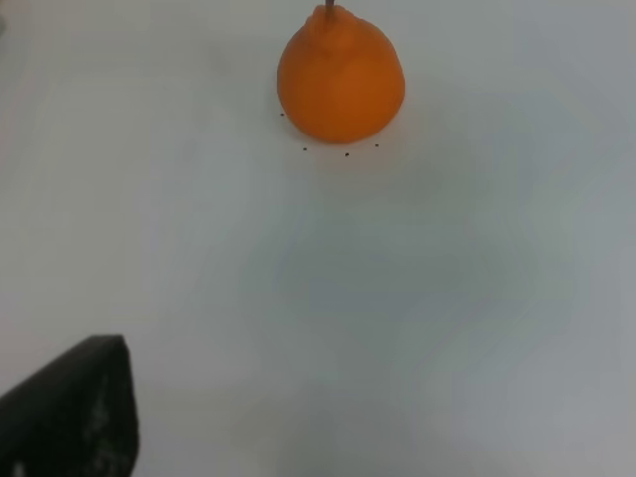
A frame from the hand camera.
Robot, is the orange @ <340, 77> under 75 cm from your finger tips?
yes
